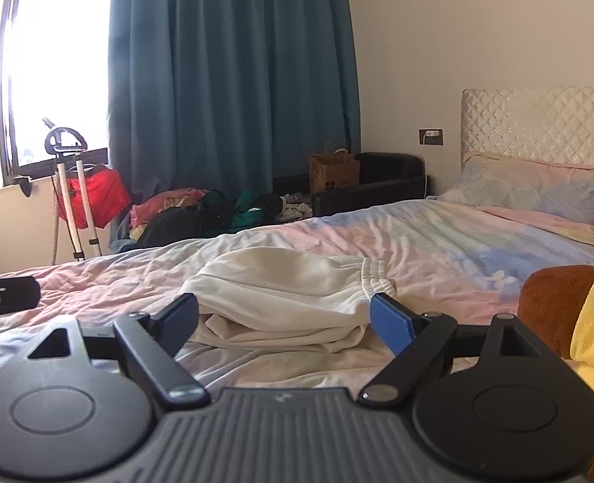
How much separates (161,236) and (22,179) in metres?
1.091

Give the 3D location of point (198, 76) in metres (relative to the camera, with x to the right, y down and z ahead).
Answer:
(-0.557, -0.934, 1.668)

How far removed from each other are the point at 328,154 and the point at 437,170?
66.1 cm

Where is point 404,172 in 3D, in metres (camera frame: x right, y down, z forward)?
(0.605, -0.380, 1.769)

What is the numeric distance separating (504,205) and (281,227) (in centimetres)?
74.0

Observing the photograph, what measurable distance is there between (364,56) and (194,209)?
59.95 inches

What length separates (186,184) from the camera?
70.79 inches

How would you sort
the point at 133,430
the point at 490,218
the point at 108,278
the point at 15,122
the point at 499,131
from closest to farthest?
the point at 133,430 < the point at 108,278 < the point at 490,218 < the point at 499,131 < the point at 15,122

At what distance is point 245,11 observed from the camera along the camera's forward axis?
5.452 feet

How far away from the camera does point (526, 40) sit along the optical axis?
3.109 ft

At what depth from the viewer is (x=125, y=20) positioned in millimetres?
1398

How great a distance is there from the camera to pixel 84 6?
1376 millimetres

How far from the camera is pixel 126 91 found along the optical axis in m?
1.518

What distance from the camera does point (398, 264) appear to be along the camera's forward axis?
726 millimetres

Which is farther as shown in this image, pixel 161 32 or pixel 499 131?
pixel 161 32

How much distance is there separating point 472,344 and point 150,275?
743 millimetres

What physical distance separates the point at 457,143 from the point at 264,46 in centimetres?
124.8

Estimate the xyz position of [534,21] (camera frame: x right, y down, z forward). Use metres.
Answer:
(0.994, -0.876, 0.877)

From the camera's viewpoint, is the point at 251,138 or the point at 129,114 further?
the point at 251,138

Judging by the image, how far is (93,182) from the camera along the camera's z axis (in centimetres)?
133.9

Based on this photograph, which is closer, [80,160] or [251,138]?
[80,160]

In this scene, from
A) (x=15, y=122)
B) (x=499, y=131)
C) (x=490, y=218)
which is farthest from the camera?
(x=15, y=122)

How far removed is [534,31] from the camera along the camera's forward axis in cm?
89.6
